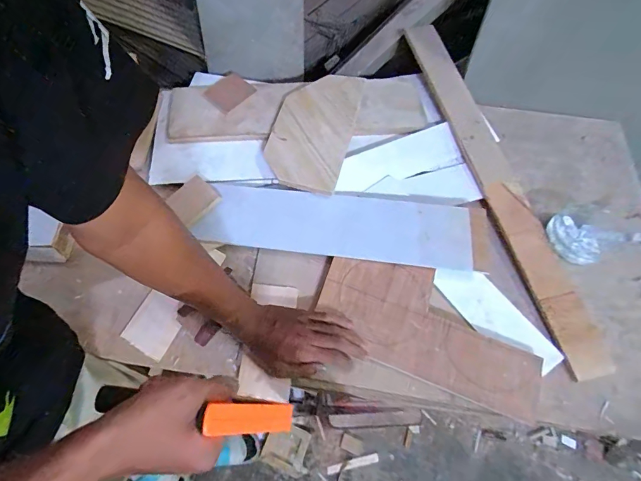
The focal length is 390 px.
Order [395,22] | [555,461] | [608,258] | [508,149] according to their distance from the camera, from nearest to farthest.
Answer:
[608,258] → [508,149] → [395,22] → [555,461]

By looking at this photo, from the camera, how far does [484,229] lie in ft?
2.09

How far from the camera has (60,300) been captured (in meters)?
0.57

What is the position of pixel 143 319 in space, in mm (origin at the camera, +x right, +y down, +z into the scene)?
(-267, 117, 576)

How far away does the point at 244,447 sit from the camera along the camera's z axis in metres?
1.19

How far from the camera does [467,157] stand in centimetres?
71.4

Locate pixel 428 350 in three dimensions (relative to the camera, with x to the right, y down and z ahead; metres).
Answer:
(0.143, 0.147, 0.579)

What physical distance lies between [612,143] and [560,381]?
445 millimetres

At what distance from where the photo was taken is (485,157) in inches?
28.33

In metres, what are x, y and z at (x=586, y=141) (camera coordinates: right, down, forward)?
(0.479, -0.186, 0.766)

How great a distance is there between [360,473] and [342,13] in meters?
1.30

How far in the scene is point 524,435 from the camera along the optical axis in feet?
4.24

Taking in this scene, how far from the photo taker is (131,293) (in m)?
0.59

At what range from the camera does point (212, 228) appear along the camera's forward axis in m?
0.63

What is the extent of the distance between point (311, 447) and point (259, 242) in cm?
88.4

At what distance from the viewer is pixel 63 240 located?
579 mm

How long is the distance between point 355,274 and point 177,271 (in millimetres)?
297

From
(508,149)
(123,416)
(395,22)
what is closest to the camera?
(123,416)

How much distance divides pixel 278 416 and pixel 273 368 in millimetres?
171

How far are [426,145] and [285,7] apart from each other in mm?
412

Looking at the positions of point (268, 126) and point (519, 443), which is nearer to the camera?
point (268, 126)

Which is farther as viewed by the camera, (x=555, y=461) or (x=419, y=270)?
(x=555, y=461)

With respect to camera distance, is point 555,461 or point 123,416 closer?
point 123,416
